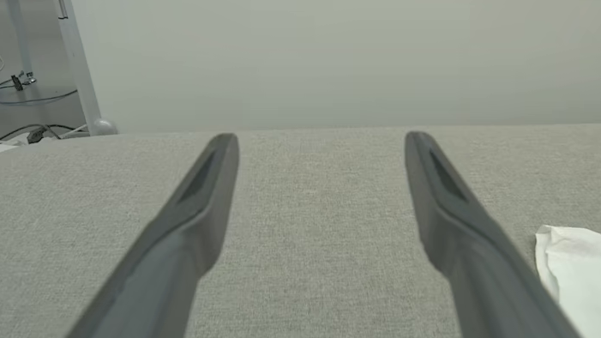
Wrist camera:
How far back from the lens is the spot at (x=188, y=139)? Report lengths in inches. 18.0 inches or so.
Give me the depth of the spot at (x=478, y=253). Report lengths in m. Maybe 0.074 meters.
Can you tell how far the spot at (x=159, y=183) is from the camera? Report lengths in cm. The depth is 37.6 centimeters.
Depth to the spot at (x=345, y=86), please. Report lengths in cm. About 67.5 centimeters.
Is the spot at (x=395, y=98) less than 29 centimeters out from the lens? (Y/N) N
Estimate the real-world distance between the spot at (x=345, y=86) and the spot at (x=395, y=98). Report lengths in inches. Close to 3.4 inches.
